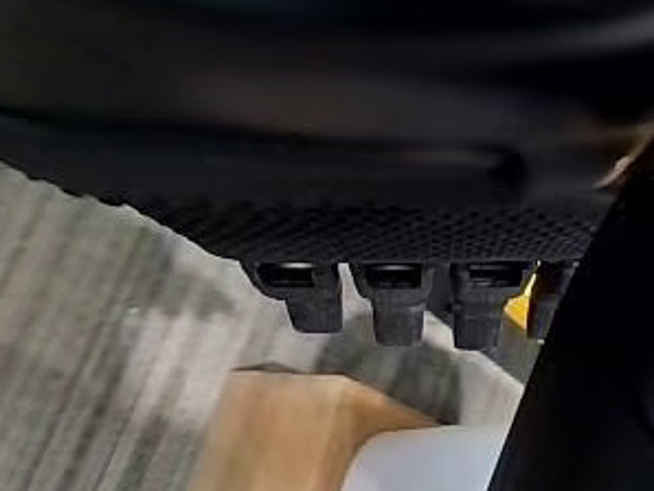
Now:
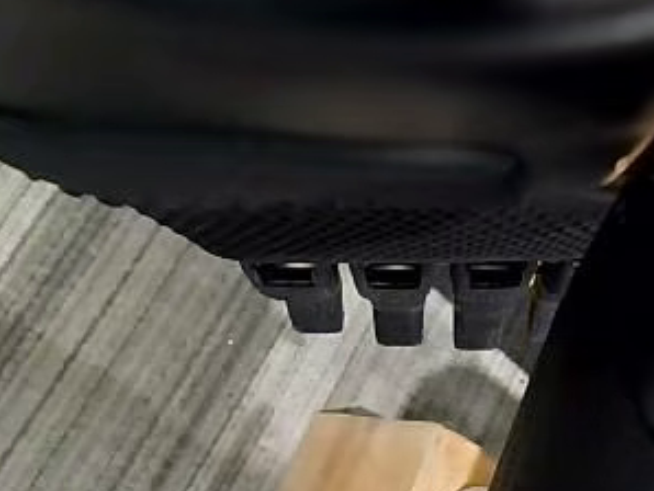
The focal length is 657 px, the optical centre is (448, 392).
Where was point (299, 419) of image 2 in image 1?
[214, 379]
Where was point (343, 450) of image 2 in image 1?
[260, 406]
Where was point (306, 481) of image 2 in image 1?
[228, 438]
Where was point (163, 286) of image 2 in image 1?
[57, 260]
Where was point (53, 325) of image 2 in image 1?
out of view
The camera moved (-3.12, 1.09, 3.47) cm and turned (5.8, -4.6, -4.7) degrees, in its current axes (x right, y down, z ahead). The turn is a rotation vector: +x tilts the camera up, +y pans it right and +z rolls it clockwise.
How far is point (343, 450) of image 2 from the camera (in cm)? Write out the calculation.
Same point in image 1: (260, 406)
Lens distortion: small
Without the rotation = (260, 406) rotated by (-5.8, 4.6, 4.7) degrees = (312, 459)
Shift in x = 312 - 343 = -31 px
Pixels from centre = 312 - 448 = -136 px
Depth = (focal length * move right - pixels from centre * move ahead) / shift = (657 * (-3.12) - (-136) * 3.47) / (-31) = (-2049.84 - (-471.92)) / (-31) = -1577.92 / (-31) = 50.9 cm
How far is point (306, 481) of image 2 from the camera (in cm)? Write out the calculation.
Same point in image 1: (228, 438)
Lens distortion: small
Without the rotation = (228, 438) rotated by (-5.8, 4.6, 4.7) degrees = (278, 488)
Shift in x = 278 - 306 = -28 px
Pixels from centre = 278 - 448 = -170 px
Depth = (focal length * move right - pixels from centre * move ahead) / shift = (657 * (-3.12) - (-170) * 3.47) / (-28) = (-2049.84 - (-589.9)) / (-28) = -1459.94 / (-28) = 52.1 cm
